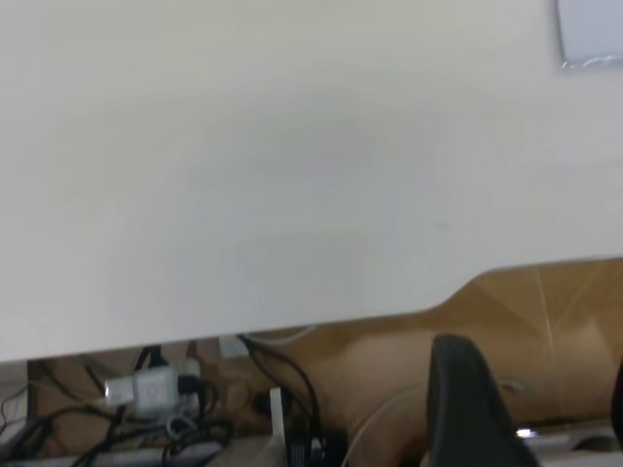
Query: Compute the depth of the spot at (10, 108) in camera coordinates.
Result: 47.9 centimetres
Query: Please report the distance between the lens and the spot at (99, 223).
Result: 46.1 centimetres
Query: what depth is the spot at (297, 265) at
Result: 45.1 centimetres
